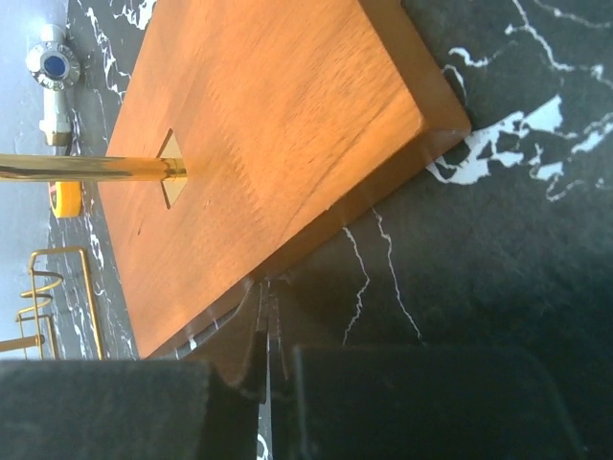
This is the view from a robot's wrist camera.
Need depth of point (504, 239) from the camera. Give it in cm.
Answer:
9.1 cm
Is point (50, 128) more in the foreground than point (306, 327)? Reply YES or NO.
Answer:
NO
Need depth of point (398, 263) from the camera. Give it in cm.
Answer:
11.2 cm
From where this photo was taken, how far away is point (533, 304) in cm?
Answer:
8.8 cm
